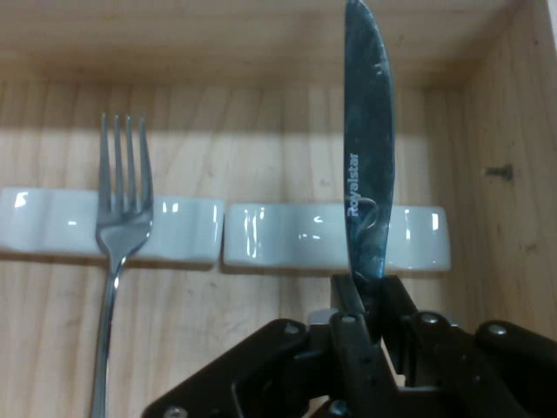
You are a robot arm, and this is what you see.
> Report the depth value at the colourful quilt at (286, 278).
Not visible
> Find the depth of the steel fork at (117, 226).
24.9 centimetres
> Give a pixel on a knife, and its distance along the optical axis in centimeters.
(365, 157), 17.7 centimetres
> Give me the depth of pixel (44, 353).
24.4 centimetres
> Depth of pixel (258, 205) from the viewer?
25.7 centimetres
